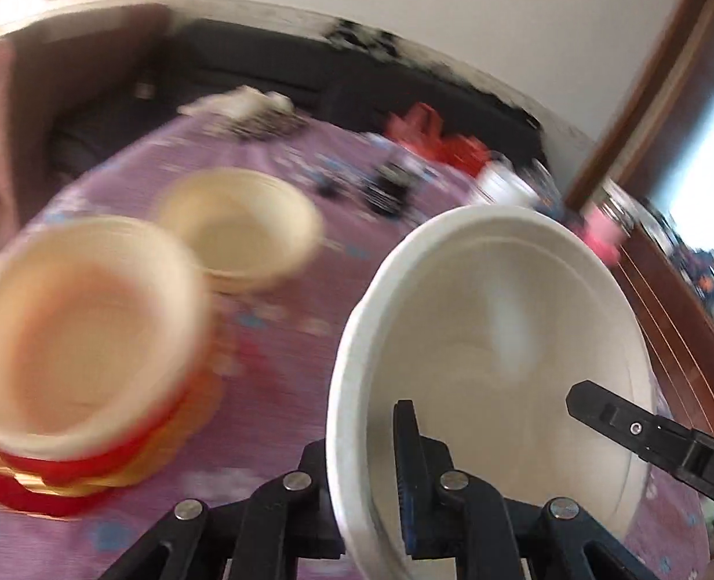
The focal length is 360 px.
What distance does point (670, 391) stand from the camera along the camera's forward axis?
2.418 feet

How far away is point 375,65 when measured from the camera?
1.288 meters

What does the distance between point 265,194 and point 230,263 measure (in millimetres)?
80

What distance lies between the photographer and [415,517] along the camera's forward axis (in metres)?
0.064

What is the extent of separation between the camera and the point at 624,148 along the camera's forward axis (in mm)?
1272

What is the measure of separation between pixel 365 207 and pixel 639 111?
65.52 inches

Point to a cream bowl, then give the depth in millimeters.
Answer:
[241, 226], 345 millimeters

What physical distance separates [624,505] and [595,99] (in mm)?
2080

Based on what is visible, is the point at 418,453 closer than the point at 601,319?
Yes

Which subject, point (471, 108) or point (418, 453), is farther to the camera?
point (471, 108)

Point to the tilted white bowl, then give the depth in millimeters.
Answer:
(496,345), 150 millimeters

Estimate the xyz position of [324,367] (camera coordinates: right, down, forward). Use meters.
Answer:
(-0.025, 0.059, 0.269)

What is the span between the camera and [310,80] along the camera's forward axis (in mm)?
1278

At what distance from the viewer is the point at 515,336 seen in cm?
15.1

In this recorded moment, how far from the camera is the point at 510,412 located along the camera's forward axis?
0.492ft

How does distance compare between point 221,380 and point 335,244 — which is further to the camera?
point 335,244

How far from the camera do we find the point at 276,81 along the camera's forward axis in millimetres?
1269

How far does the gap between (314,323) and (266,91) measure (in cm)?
135.5

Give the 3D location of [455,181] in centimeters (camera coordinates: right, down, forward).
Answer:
(18.5, -20.9, 64.0)

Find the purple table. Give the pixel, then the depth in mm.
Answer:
(293, 345), 274 mm
